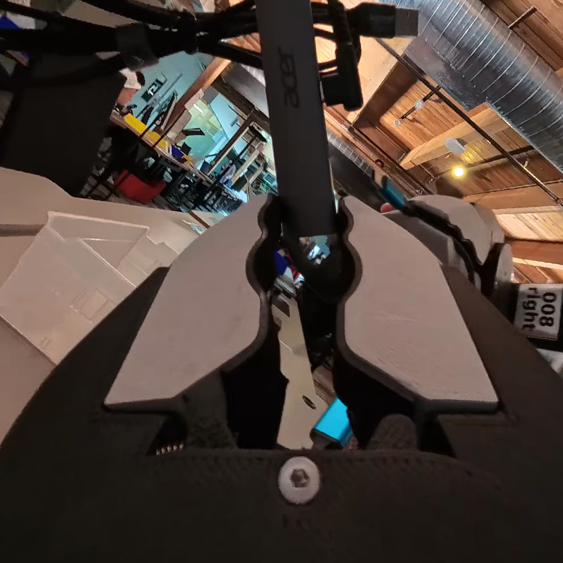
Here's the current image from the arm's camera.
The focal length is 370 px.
Query: Seen from the camera, which is farther off, the point at (x=183, y=378) or the point at (x=63, y=168)? Format: JSON
Result: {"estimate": "point at (x=63, y=168)"}
Query: Estimate the distance between the camera and the point at (x=473, y=145). Report lengths in inches. A rough figure will do. Format: JSON
Result: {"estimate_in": 176}
Query: checking depth order, the point at (x=200, y=29) or the point at (x=402, y=403) nearer the camera? Format: JSON
Result: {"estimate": "point at (x=402, y=403)"}
